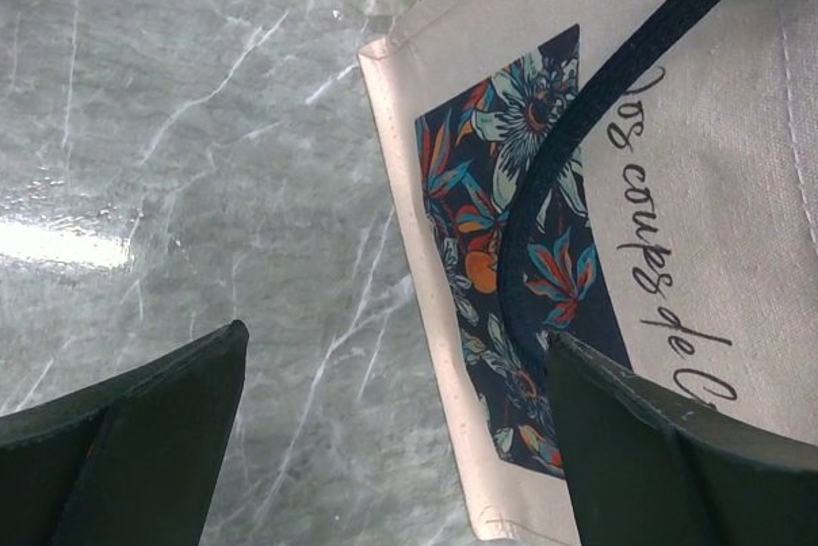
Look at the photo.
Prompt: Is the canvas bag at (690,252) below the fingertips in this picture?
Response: no

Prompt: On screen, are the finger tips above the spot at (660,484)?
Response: yes

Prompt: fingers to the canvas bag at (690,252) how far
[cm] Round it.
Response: approximately 11cm

